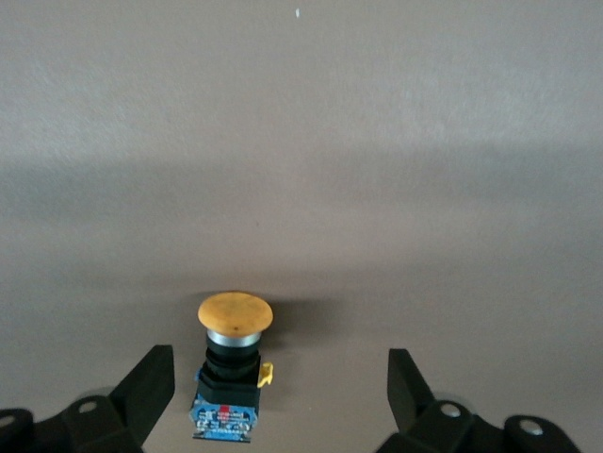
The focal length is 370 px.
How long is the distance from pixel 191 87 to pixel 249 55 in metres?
0.033

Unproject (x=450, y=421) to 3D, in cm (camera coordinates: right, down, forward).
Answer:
(4.0, 5.2, 10.0)

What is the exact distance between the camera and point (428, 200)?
20.3 cm

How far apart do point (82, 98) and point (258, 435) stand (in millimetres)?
220

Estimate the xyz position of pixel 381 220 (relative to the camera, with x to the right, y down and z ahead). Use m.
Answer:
(0.043, -0.006, 0.204)

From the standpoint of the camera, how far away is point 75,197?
194mm

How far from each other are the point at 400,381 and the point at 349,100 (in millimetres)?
136

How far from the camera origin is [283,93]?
0.188 m

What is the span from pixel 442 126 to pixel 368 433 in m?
0.193

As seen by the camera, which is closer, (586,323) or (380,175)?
(380,175)

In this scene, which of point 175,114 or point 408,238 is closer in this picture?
point 175,114

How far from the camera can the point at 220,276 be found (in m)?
0.208

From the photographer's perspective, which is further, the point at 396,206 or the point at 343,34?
the point at 396,206

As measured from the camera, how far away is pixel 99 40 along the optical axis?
0.584 feet

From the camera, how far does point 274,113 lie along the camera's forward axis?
0.189m

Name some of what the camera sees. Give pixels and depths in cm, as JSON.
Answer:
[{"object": "button", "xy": [233, 363], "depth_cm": 19.1}]

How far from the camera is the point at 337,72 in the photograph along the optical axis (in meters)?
0.187

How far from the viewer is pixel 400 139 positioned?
19.5 cm
